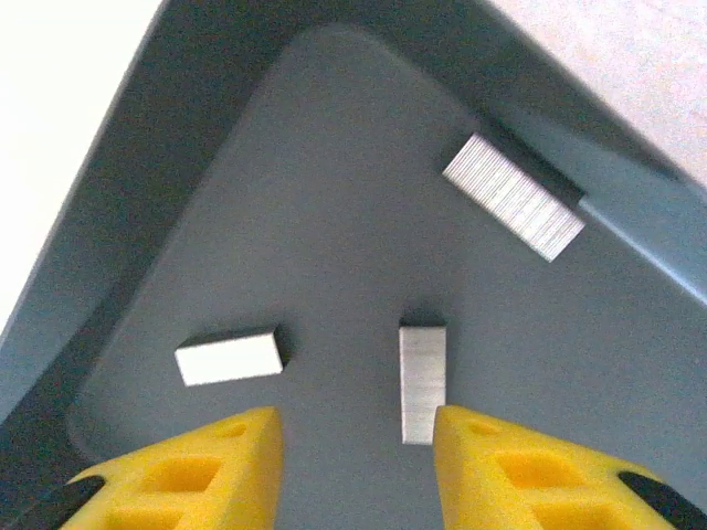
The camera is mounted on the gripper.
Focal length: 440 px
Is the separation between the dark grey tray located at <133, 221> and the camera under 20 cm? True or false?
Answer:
true
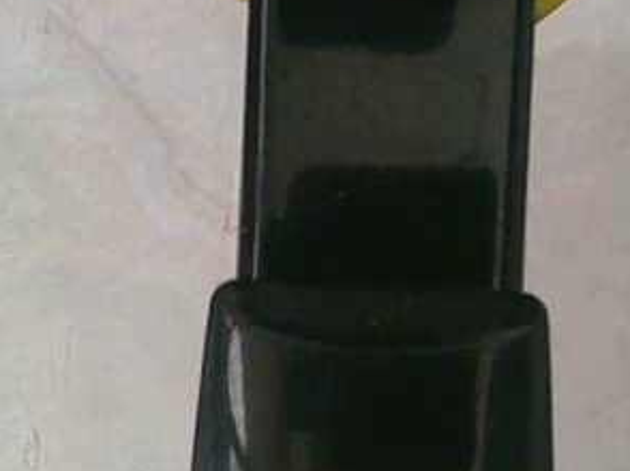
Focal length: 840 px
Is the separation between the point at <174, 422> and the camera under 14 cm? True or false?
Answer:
false
